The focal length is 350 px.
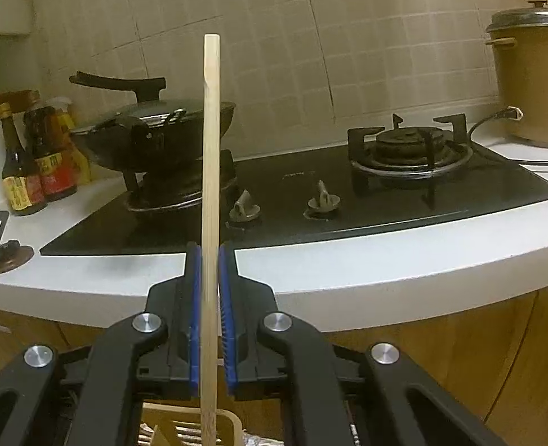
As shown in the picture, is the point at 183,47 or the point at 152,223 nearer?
the point at 152,223

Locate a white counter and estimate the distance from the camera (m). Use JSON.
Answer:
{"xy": [381, 273], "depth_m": 0.295}

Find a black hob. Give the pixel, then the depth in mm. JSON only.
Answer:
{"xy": [325, 211], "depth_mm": 405}

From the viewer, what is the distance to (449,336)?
1.068 feet

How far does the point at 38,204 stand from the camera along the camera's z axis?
0.687 metres

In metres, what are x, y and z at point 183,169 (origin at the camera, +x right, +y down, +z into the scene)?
(-0.156, -0.092, 0.585)

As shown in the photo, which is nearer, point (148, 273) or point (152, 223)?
point (148, 273)

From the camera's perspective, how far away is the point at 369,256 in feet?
1.061

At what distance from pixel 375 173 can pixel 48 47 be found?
96.4 centimetres

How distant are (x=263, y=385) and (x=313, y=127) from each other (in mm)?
794

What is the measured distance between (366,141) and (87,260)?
0.477 m

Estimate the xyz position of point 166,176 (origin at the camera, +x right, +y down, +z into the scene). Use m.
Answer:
(-0.187, -0.079, 0.581)

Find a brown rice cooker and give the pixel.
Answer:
[544,76]

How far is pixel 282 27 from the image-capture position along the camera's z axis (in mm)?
724

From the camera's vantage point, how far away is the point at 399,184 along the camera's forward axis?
46.0 centimetres

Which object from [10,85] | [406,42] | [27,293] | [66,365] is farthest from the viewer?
[10,85]

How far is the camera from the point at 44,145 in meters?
0.712

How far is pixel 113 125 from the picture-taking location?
1.440ft

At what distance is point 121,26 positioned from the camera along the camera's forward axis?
743 mm

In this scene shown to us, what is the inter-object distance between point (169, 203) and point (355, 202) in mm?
293
